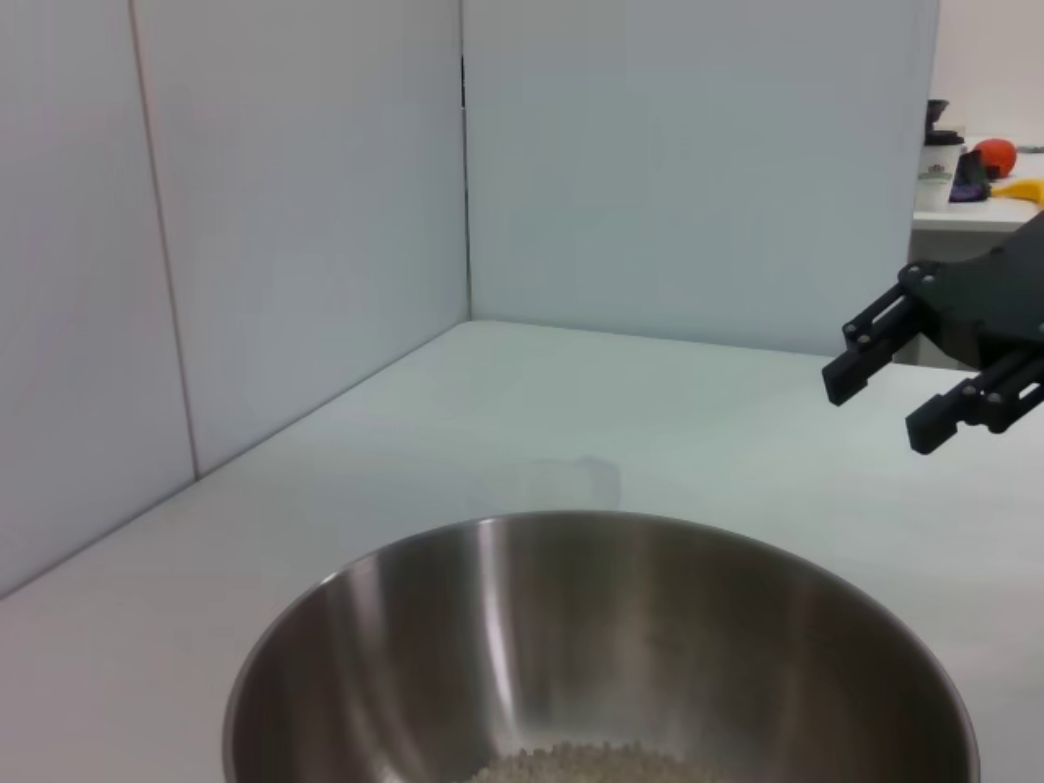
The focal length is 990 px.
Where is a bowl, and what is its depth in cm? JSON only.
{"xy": [468, 645], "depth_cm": 40.5}
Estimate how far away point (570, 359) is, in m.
0.88
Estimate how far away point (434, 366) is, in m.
0.87
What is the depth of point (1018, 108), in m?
2.08
